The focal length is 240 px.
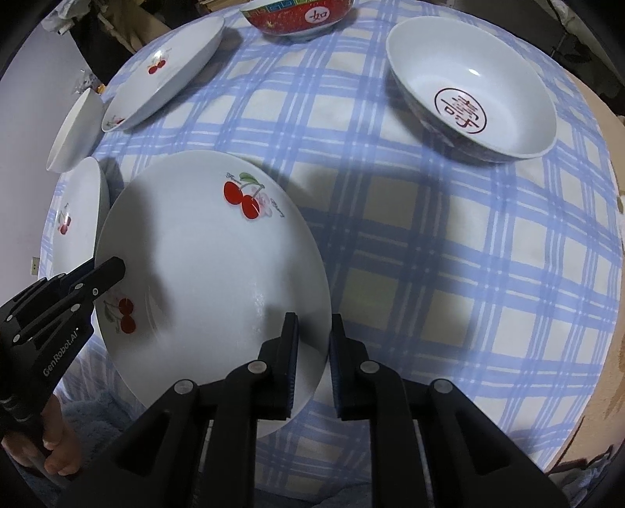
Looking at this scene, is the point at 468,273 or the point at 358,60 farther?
the point at 358,60

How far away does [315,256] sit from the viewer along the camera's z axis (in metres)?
0.110

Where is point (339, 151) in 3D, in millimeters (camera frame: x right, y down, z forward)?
(18, -67, 140)

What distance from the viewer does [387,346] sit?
122mm

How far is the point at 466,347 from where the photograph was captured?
4.40 inches

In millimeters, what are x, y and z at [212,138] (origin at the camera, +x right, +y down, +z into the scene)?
(-78, -94, 160)

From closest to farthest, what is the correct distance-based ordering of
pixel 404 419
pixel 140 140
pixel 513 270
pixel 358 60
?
pixel 404 419
pixel 513 270
pixel 358 60
pixel 140 140

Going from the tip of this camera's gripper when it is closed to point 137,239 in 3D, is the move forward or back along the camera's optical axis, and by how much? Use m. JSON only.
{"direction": "forward", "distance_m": 0.019}

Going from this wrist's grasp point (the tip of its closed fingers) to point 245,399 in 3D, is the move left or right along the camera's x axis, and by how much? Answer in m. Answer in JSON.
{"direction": "left", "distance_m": 0.021}

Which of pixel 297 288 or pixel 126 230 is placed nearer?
pixel 297 288

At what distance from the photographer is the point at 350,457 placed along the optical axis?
119 millimetres

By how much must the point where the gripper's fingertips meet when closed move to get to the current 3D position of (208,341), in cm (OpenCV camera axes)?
(-6.9, 1.8, 1.2)

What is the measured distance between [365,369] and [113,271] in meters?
0.179

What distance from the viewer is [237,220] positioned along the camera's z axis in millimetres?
139

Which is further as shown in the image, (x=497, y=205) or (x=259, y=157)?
(x=259, y=157)

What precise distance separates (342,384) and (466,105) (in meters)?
0.183

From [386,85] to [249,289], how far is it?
6.73 inches

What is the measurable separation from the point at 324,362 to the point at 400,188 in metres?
0.104

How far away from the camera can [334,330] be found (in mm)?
104

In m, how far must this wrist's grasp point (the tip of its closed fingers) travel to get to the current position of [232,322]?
0.051

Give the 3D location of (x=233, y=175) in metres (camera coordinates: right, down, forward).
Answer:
(-0.044, -0.047, 0.125)

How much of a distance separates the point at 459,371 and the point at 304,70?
0.781 ft

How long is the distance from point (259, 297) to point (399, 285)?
7.9 centimetres

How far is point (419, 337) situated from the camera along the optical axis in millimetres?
119

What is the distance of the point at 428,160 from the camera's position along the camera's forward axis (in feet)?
0.418

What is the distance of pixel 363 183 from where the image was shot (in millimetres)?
135

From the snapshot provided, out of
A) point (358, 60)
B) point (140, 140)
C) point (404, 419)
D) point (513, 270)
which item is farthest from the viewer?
point (140, 140)
